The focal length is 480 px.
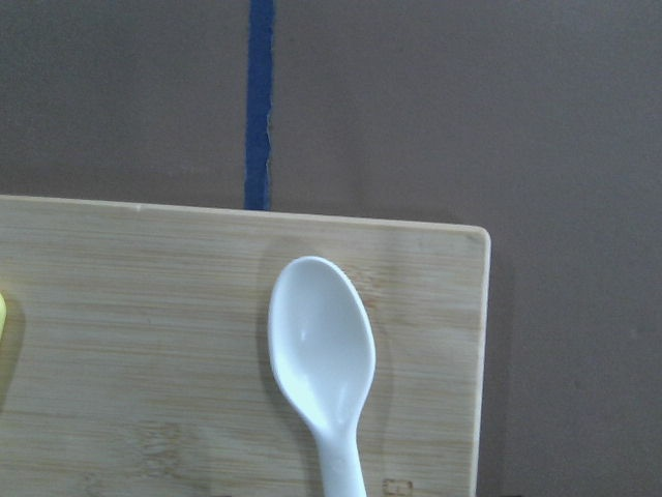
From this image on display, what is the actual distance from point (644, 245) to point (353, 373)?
118 millimetres

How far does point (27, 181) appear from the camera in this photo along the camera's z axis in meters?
0.179

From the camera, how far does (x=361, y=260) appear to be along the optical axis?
0.161 meters

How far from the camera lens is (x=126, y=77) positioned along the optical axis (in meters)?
0.180

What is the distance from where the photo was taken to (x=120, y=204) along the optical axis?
0.164m

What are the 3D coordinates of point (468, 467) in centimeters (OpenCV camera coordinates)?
(4.5, 7.1, 15.9)

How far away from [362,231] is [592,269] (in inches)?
3.44

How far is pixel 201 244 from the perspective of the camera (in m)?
0.163

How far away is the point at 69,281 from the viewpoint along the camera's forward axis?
163 millimetres

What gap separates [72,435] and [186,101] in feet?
0.406

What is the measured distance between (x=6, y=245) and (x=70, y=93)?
61 millimetres

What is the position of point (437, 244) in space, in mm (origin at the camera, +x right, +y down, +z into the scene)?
(35, -2, 160)

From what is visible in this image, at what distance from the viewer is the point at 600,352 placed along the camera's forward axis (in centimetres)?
17.5

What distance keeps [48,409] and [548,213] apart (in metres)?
0.189

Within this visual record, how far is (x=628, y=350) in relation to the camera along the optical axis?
175 mm

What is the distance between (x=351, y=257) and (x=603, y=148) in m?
0.103

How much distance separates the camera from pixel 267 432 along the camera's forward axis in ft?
0.527

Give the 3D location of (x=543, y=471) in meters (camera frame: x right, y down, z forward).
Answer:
(0.077, 0.080, 0.175)
